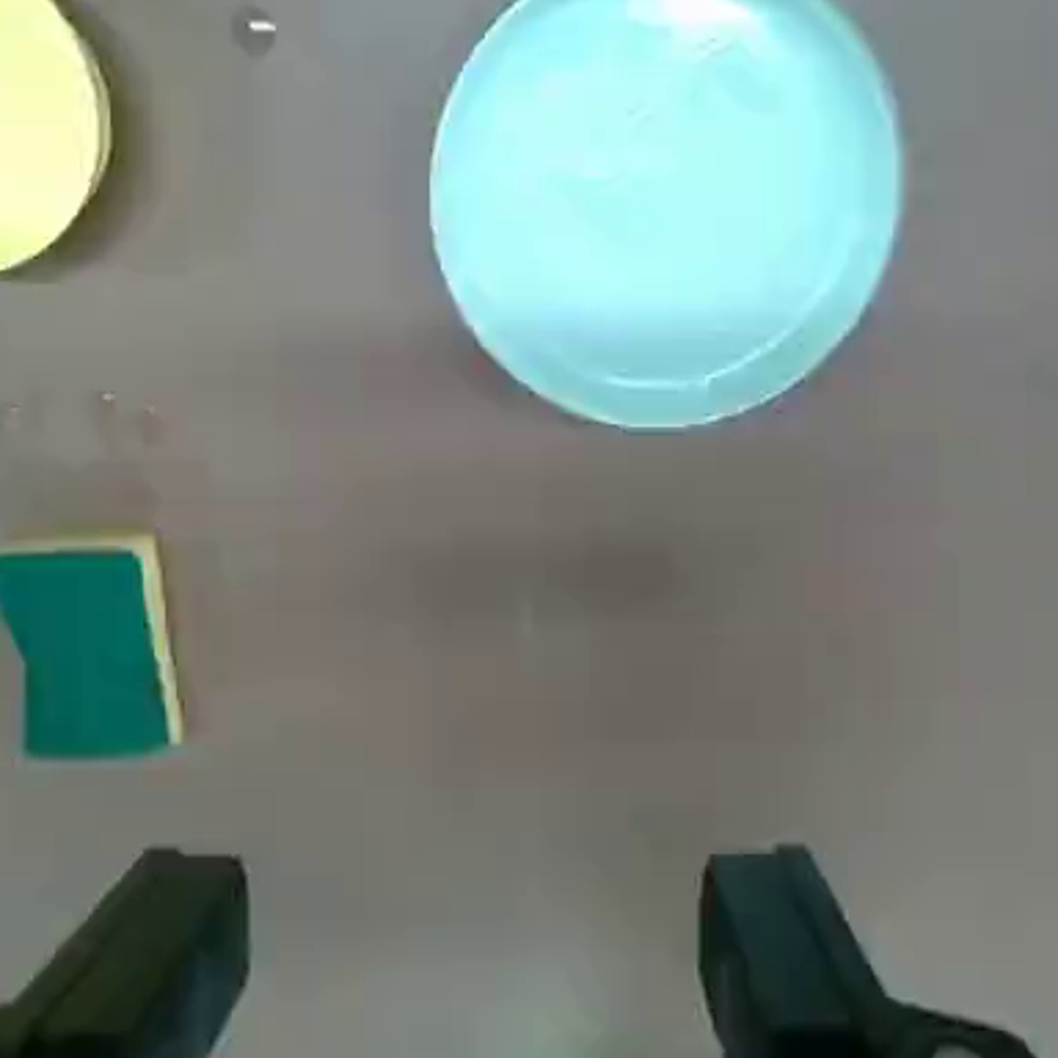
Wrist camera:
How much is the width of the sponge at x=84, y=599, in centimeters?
~6.4 cm

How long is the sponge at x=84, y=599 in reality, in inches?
~4.0 in

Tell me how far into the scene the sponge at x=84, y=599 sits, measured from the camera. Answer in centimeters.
~46.2 cm

